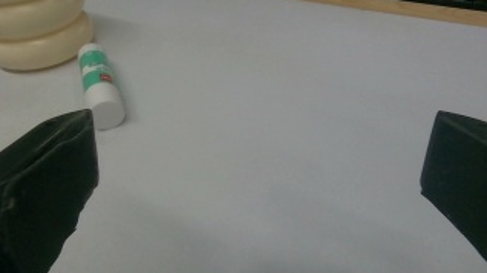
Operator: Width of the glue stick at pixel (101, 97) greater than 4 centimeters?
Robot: no
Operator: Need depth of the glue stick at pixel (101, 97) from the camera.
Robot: around 23.7 centimeters
